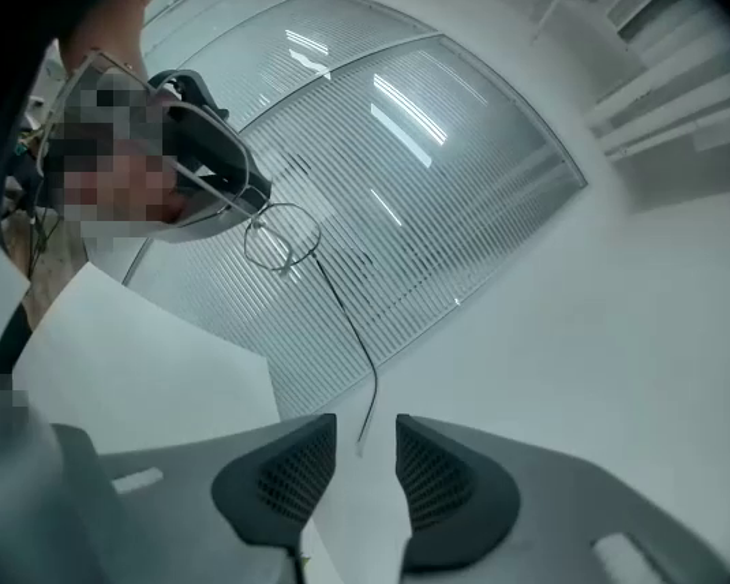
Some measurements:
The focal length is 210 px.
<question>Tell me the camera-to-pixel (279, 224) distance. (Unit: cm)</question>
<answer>63.8 centimetres</answer>
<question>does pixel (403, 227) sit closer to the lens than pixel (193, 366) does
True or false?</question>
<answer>False</answer>
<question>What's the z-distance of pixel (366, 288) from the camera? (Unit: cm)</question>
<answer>64.5 centimetres</answer>
